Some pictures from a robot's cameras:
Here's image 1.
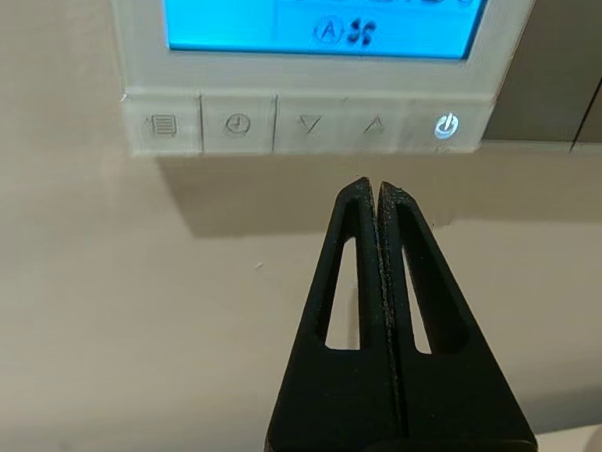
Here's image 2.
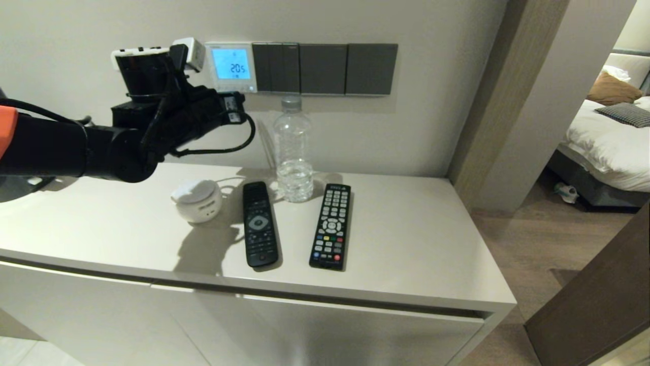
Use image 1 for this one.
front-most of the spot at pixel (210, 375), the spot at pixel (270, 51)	The spot at pixel (270, 51).
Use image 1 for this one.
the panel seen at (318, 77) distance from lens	109 millimetres.
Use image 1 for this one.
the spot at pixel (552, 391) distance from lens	274 millimetres.
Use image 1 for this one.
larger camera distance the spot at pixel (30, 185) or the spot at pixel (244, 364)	The spot at pixel (244, 364).
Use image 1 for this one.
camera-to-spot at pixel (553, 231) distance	183 millimetres.
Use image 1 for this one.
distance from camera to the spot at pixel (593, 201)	174 millimetres.
